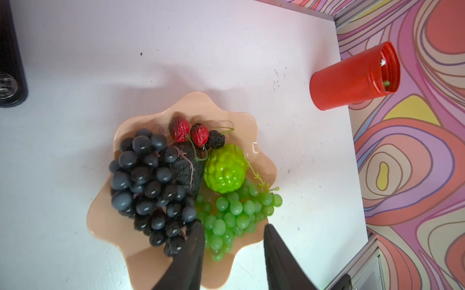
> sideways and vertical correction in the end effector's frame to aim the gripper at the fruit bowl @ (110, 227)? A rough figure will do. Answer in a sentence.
It's 13 centimeters to the left and 7 centimeters down in the gripper's frame.
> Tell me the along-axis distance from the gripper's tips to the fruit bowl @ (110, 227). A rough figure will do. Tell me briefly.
Around 6 centimeters to go.
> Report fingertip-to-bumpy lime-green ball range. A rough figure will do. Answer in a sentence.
I estimate 13 centimeters.
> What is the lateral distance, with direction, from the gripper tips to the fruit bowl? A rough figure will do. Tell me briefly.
About 13 centimeters to the left, I think.
